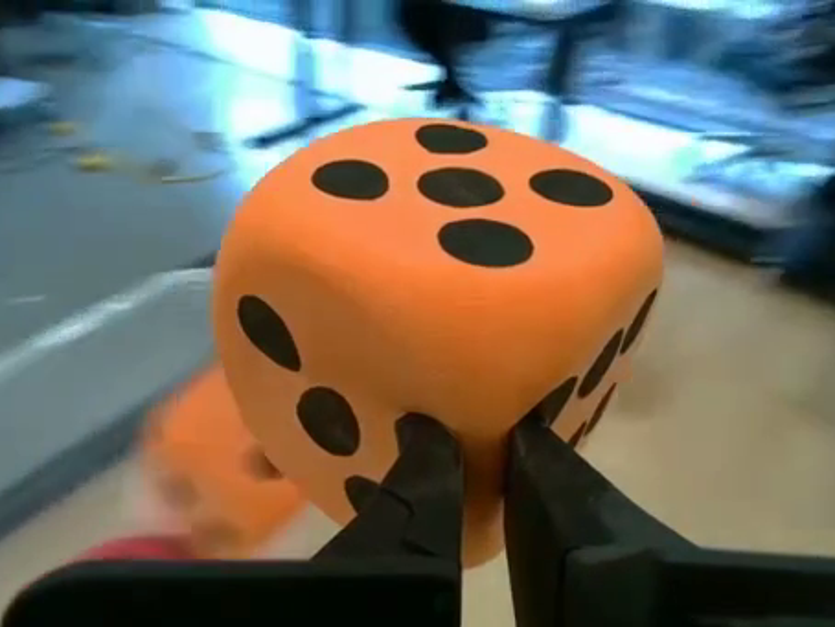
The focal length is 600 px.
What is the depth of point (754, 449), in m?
0.47
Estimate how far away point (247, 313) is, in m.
0.12
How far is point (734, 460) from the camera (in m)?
0.46
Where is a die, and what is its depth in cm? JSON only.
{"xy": [440, 267], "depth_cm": 9.9}
